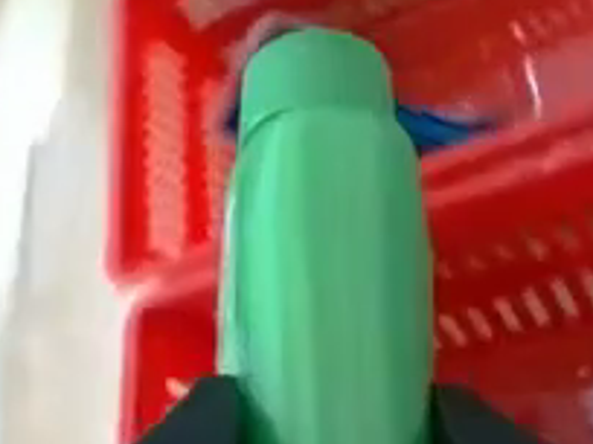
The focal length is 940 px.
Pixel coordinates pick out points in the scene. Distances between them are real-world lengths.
**Question:** How far apart, point to point, are point 373,137 and point 146,242?
**Answer:** around 0.169 metres

**Question:** At what distance from the camera does point 117,62 appear?
**Answer:** around 0.298 metres

**Question:** What's the z-distance of point 390,33 from the camera?
**Answer:** around 0.321 metres

